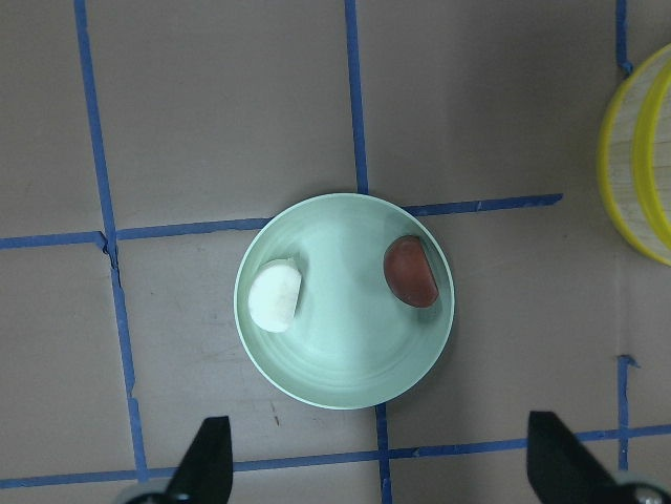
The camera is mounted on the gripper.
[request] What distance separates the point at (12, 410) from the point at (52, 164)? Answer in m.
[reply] Around 0.244 m.
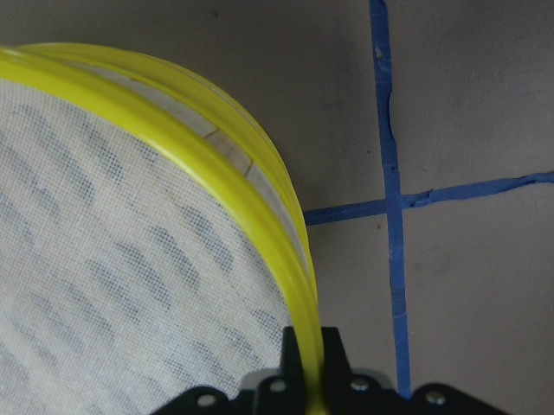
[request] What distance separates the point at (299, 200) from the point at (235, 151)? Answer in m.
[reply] Around 0.123 m.
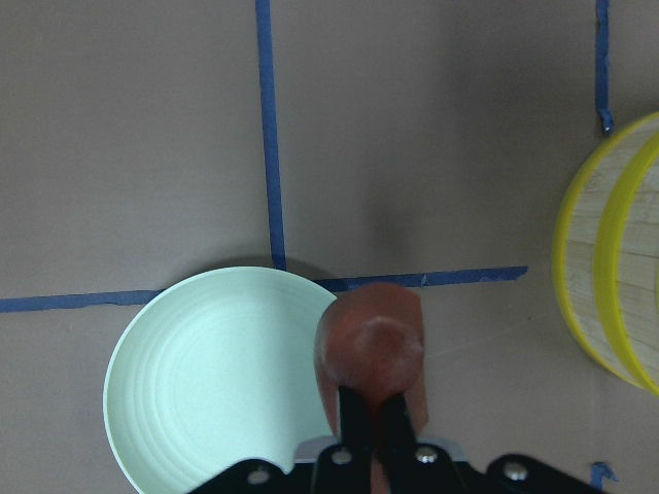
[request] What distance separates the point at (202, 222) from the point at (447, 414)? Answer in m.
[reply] Around 0.238 m.
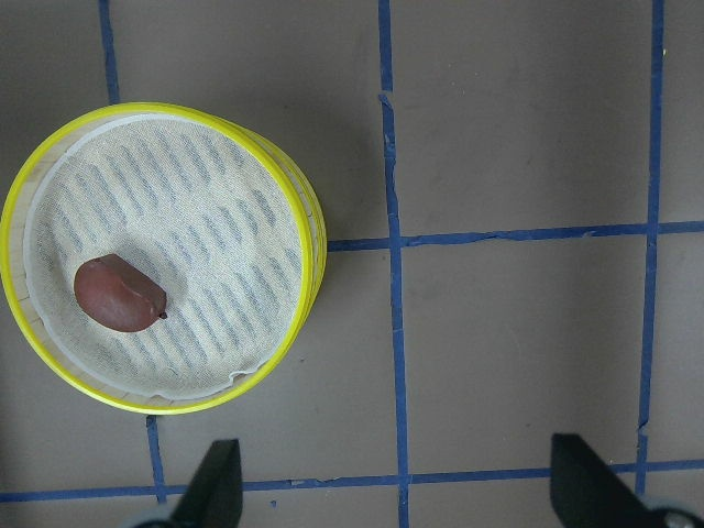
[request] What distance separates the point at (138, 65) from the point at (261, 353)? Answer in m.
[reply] Around 0.275 m.
